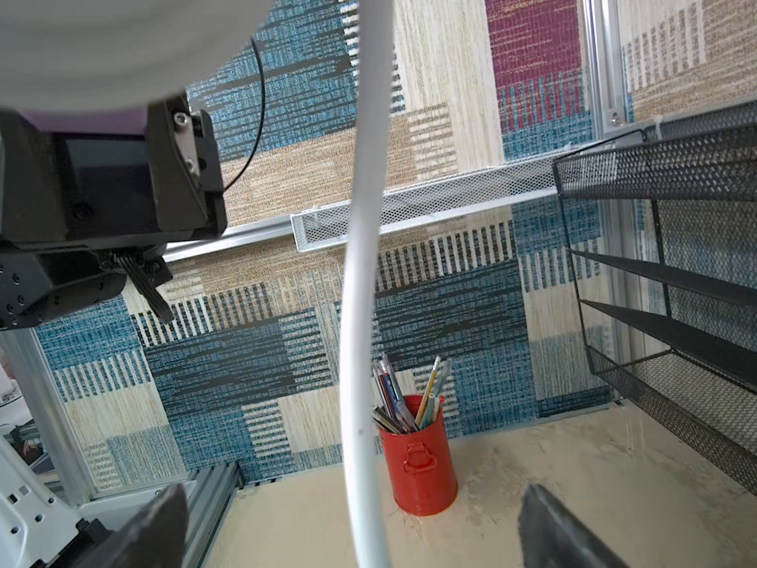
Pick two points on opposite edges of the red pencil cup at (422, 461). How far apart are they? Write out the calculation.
True size ≈ 8.5 cm
Opposite edges: (388, 469), (450, 456)
Apparent size = sqrt((450 - 388)^2 + (469 - 456)^2) = 63 px
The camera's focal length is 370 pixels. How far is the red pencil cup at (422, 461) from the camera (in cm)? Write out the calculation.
Distance = focal length * true size / apparent size = 370 * 8.5 / 63 = 49.9 cm
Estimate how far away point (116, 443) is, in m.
0.718
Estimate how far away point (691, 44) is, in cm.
42.8
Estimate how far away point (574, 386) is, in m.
0.676
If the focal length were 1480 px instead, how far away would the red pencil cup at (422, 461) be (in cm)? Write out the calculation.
Distance = focal length * true size / apparent size = 1480 * 8.5 / 63 = 199.7 cm
